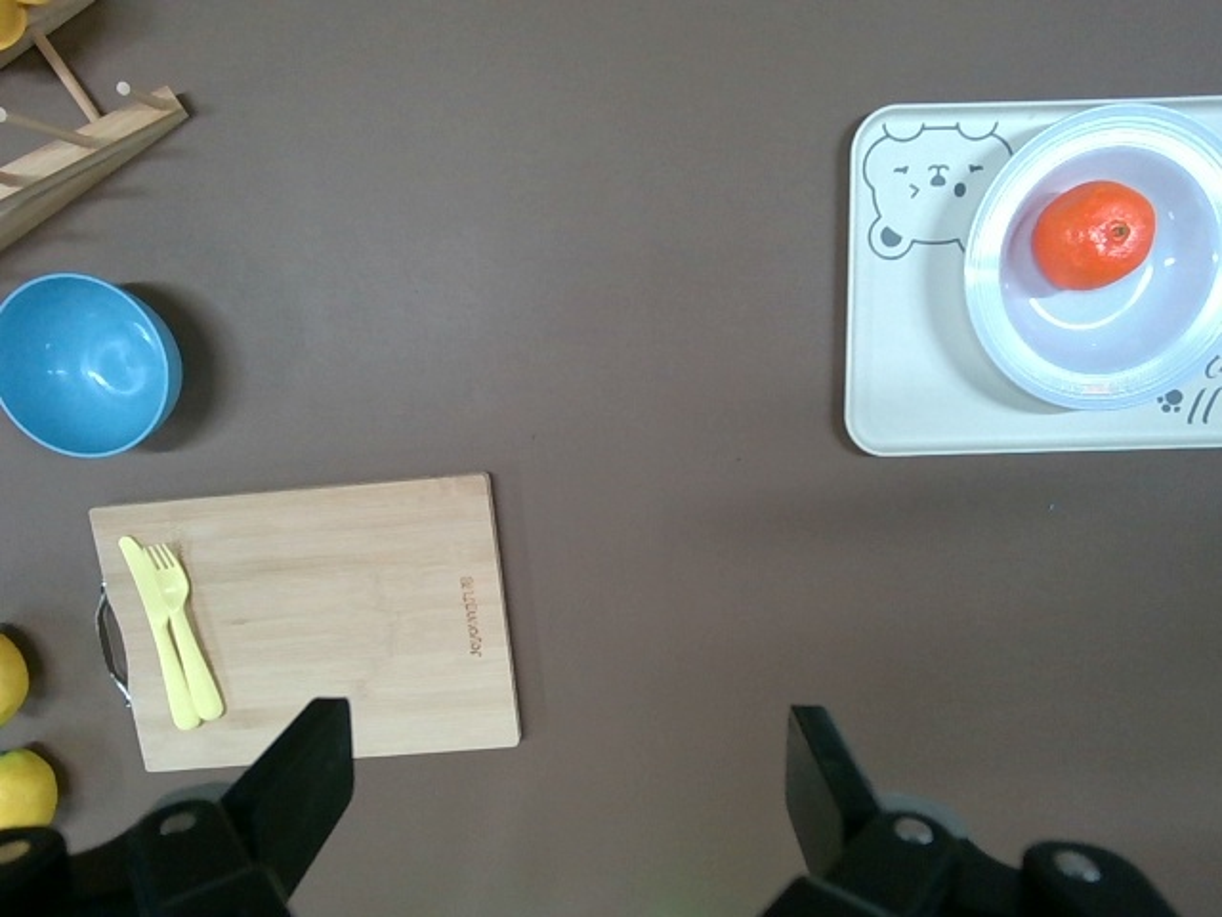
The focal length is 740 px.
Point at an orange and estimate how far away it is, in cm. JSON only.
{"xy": [1093, 234], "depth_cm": 52.4}
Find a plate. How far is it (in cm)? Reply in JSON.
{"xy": [1012, 325], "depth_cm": 58.3}
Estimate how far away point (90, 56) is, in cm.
55.6
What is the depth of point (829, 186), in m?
0.569
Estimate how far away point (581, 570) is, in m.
0.622
